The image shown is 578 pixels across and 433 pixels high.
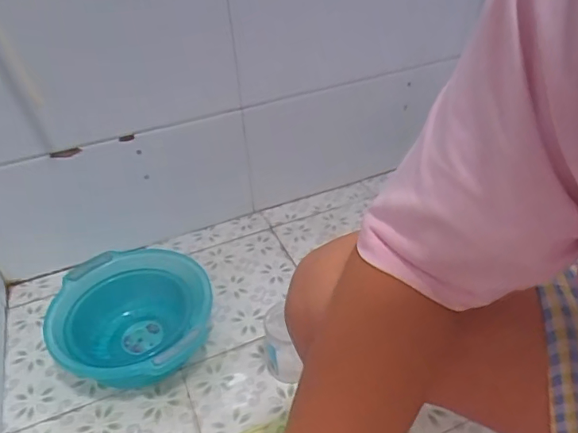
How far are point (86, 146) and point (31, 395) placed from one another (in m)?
0.501

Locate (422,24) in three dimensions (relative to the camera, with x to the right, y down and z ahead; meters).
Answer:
(0.330, -0.474, 1.169)

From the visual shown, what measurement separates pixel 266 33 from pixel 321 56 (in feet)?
0.704

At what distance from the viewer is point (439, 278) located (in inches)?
10.65

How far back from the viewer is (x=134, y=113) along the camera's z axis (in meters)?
0.947

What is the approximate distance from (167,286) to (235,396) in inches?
11.27

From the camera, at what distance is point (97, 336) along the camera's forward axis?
0.945 meters

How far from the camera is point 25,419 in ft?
2.742

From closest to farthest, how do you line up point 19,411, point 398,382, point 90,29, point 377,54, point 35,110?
1. point 398,382
2. point 90,29
3. point 19,411
4. point 35,110
5. point 377,54

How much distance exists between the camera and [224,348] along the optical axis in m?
0.916

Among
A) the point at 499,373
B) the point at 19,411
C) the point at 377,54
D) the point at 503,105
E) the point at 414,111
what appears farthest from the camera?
the point at 414,111

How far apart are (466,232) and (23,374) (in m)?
0.945

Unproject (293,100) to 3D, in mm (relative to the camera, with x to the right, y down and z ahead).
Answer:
(10, -270, 1102)

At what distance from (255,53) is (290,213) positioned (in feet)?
1.560

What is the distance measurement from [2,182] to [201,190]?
0.468 metres

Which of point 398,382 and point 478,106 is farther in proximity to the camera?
point 398,382

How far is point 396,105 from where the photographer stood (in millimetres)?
1256

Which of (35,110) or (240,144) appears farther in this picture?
(240,144)

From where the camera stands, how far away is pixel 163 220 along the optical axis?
4.385 ft

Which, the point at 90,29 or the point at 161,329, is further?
the point at 161,329

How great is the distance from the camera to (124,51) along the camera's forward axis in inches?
27.03

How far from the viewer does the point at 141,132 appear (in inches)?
40.37

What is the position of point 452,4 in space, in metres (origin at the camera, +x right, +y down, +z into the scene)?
(0.409, -0.530, 1.184)
